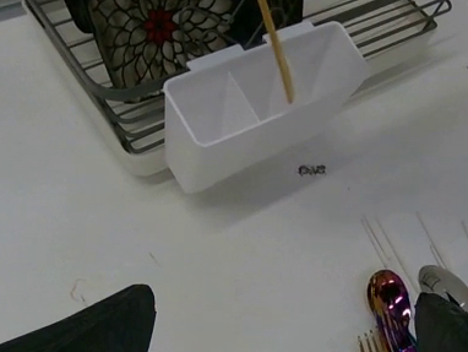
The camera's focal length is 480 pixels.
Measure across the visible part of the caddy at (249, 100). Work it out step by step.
Actual span ≈ 16.0 cm
Edges: (164, 142), (356, 48)
Span in pixels = √((356 − 164)² + (142 − 48)²) = 214 px
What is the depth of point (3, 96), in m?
0.449
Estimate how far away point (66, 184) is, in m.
0.421
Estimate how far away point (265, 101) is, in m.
0.358
